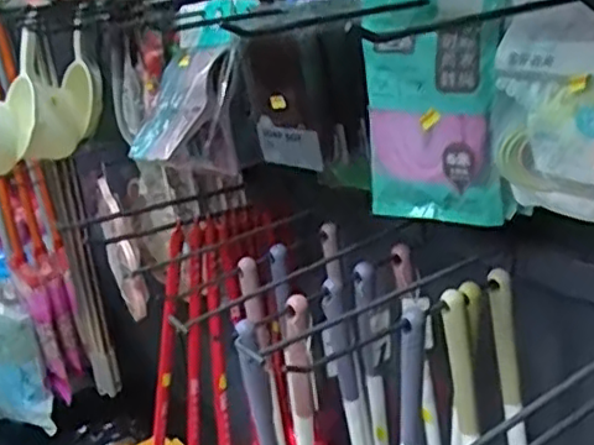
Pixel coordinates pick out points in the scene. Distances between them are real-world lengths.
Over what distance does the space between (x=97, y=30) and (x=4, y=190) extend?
799 millimetres

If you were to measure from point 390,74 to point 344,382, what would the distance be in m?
0.359

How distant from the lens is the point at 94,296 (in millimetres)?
1660

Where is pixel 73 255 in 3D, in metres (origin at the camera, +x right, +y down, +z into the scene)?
(-0.467, 0.069, 1.538)

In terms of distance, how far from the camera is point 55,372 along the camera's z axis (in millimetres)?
1839

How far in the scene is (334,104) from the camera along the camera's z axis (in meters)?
0.743

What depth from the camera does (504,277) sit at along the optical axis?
30.35 inches

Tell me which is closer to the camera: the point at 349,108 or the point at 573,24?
the point at 573,24

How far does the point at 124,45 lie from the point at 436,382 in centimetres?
66.0

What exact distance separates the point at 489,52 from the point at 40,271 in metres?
1.380

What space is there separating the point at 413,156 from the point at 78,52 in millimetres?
867

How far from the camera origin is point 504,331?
787 millimetres

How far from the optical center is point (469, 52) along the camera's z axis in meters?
0.649

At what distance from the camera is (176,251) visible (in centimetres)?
100.6

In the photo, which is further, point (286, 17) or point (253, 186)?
point (253, 186)

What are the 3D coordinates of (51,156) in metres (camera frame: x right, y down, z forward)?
(-0.470, -0.127, 1.403)

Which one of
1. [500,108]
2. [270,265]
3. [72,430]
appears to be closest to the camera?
[500,108]

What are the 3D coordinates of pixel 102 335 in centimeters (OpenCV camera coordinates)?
(-46.3, 26.9, 175.6)

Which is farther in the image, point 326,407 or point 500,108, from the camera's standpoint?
point 326,407

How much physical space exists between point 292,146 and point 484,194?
19.4cm

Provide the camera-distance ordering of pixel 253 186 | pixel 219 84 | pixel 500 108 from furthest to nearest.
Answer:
pixel 253 186, pixel 219 84, pixel 500 108

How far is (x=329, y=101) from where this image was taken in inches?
29.16

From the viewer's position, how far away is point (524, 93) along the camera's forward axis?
594 millimetres
